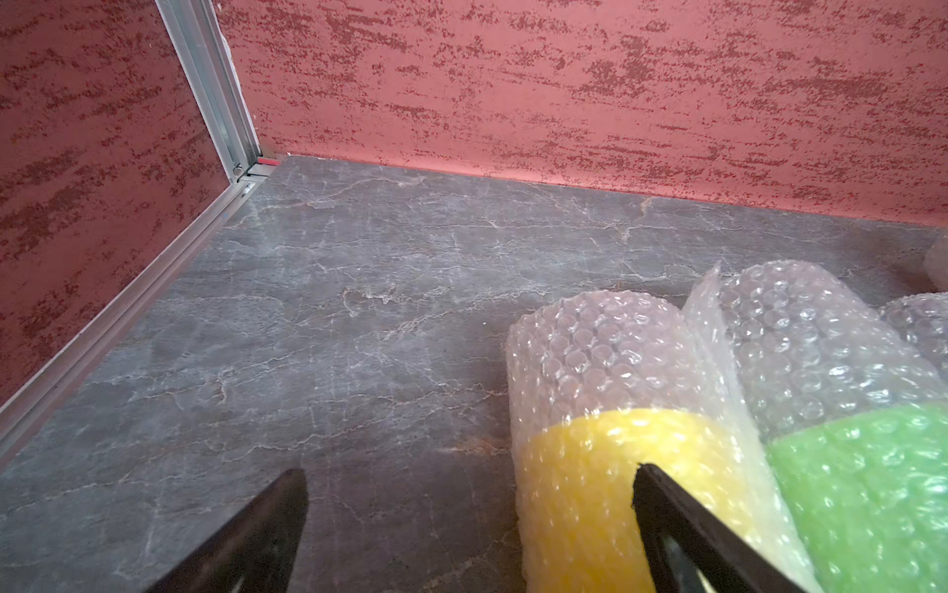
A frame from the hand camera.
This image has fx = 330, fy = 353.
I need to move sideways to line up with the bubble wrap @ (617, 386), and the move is two inches to the right.
